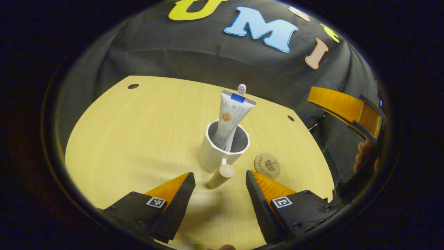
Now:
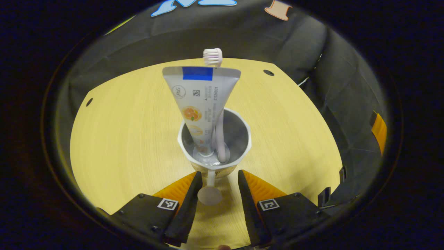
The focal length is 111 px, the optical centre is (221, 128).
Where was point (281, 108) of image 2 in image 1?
[298, 143]
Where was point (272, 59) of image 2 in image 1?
[293, 106]
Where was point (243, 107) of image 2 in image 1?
[280, 139]
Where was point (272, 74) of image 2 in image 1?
[293, 120]
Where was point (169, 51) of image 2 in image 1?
[226, 79]
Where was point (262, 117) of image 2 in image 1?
[289, 147]
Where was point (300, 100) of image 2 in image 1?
[308, 140]
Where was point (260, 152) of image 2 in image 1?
[289, 166]
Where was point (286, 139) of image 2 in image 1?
[301, 162]
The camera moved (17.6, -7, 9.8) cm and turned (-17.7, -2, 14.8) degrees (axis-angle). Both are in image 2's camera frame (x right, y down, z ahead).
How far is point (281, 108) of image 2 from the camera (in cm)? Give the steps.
In image 1: (298, 143)
Lens distortion: too large to triangulate
Estimated depth ≈ 29.1 cm
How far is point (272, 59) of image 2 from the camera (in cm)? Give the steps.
In image 1: (293, 106)
Lens distortion: too large to triangulate
Estimated depth ≈ 45.9 cm
